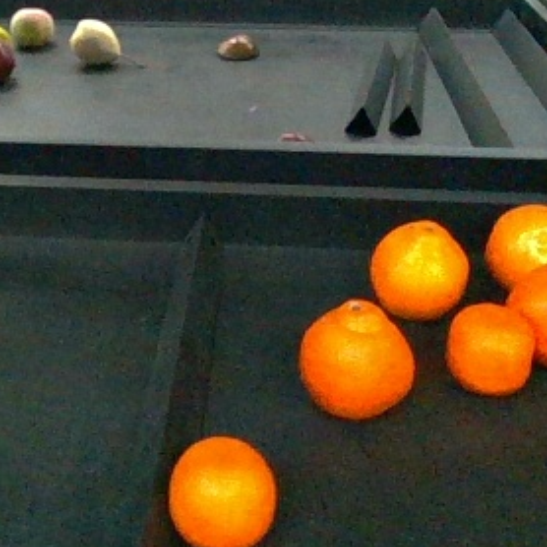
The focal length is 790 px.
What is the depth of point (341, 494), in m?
0.607
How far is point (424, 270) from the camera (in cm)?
74.7
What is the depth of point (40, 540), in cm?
58.3
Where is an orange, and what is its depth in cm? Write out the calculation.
Location: (500, 311)
Edges: (489, 303), (489, 396)
Size in the image = 396 − 303 = 93 px
Real size ≈ 8.0 cm
Distance = focal length × real size ÷ size in the image = 790 × 8.0 ÷ 93 = 68.0 cm
